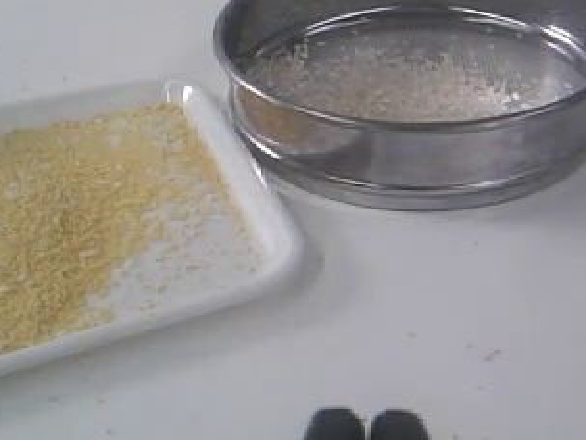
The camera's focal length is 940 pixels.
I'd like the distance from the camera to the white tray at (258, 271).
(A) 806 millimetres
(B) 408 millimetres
(B)
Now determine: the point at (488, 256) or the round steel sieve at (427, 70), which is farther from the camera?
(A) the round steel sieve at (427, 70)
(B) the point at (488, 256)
(A)
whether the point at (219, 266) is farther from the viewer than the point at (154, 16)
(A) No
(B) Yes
(A)
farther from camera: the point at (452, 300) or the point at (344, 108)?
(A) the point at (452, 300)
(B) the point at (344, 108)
(B)
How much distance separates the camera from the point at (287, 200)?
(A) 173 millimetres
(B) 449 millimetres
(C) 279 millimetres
(B)
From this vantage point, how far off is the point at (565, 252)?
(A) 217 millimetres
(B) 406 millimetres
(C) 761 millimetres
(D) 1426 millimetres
(B)
